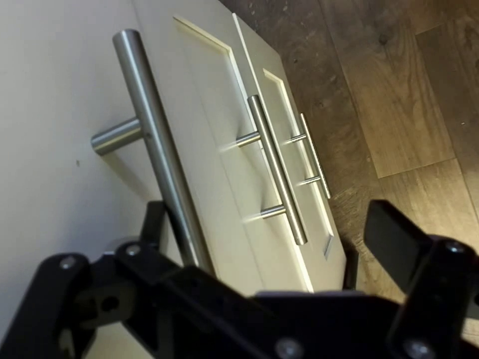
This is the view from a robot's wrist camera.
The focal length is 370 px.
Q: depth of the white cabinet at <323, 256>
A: That's 0.558 m.
